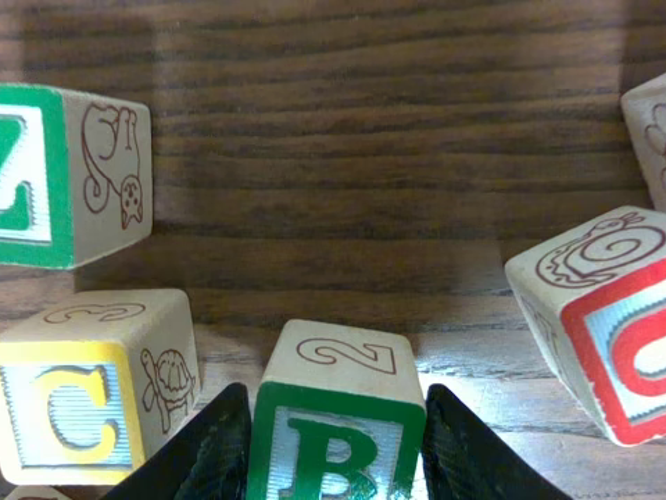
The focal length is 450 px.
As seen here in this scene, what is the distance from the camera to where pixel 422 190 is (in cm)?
10.0

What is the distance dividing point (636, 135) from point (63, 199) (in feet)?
0.361

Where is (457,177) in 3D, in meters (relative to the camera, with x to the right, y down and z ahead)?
(0.027, -0.016, 0.099)

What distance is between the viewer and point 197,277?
0.108m

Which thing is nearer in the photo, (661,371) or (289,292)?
(661,371)

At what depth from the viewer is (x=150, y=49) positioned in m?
0.097

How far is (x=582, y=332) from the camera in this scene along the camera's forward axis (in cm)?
7.4

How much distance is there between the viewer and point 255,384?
11.3 cm

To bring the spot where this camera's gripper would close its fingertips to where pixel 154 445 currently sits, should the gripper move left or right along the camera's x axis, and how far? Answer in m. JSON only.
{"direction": "left", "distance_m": 0.034}

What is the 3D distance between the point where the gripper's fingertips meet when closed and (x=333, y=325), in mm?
20

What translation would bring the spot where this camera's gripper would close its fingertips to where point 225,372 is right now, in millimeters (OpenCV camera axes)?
(-26, -3, 17)

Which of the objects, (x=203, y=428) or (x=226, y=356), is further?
(x=226, y=356)

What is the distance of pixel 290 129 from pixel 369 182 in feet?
0.068

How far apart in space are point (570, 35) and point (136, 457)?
0.119m

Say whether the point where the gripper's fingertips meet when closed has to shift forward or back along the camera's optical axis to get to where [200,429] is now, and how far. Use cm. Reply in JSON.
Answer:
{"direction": "back", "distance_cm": 2.3}

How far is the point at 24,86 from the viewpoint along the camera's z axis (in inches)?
2.78

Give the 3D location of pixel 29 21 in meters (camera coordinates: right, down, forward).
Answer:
(-0.066, -0.050, 0.097)

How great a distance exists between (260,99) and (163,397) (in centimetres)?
6.6

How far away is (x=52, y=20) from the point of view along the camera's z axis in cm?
9.7

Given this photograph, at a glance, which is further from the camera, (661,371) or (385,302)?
(385,302)

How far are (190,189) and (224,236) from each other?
0.013 metres

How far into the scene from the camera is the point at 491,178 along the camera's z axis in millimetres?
98

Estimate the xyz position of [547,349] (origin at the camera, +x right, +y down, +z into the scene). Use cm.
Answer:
(4.6, 2.1, 9.5)

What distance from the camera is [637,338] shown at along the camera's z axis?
0.073m

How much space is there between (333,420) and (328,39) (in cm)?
7.6
